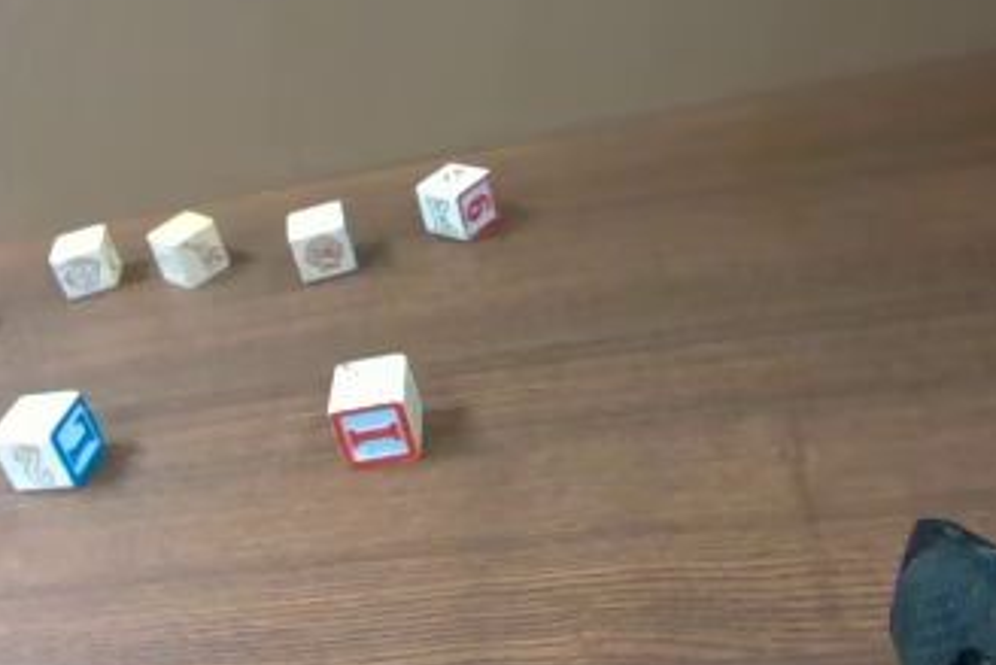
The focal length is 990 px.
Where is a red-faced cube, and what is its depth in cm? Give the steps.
Location: (375, 408)
Opposite edges: (366, 358), (384, 463)
Apparent size = √((384 - 366)² + (463 - 358)²) = 107 px
Actual size ≈ 4.1 cm
Depth = focal length · actual size / apparent size = 990 · 4.1 / 107 = 37.9 cm
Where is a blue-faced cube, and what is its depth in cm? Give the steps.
Location: (47, 441)
Opposite edges: (42, 392), (51, 489)
Apparent size = √((51 - 42)² + (489 - 392)²) = 97 px
Actual size ≈ 4.1 cm
Depth = focal length · actual size / apparent size = 990 · 4.1 / 97 = 41.8 cm
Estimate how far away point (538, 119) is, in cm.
61.7
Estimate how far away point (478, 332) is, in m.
0.452
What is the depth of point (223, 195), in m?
0.656
